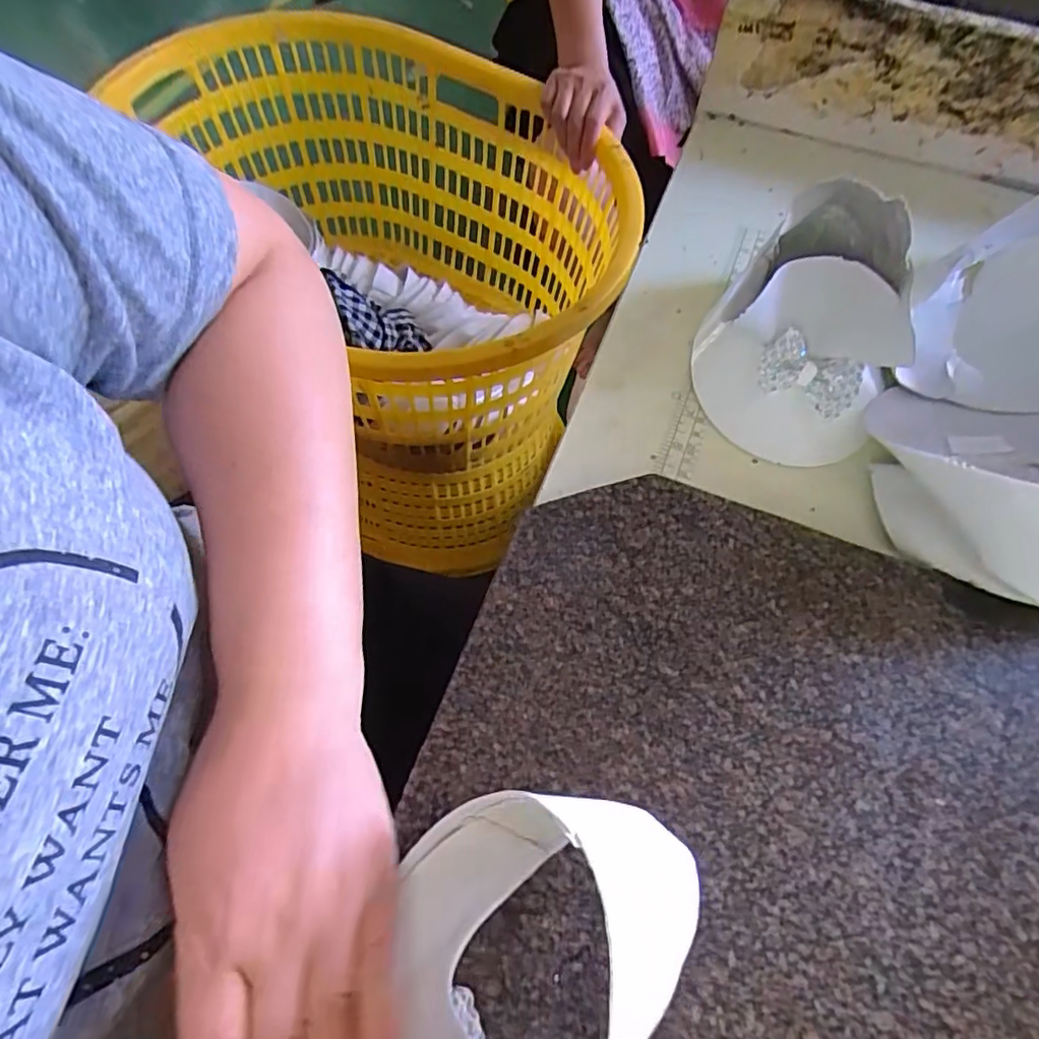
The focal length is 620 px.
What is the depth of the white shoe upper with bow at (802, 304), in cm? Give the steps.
Edge pixels: (816, 185), (816, 467)
Physical span ≈ 16.0 cm
Span in the image = 467 - 185 = 282 px
Distance = focal length × physical span / span in the image = 620 × 16.0 / 282 = 35.2 cm
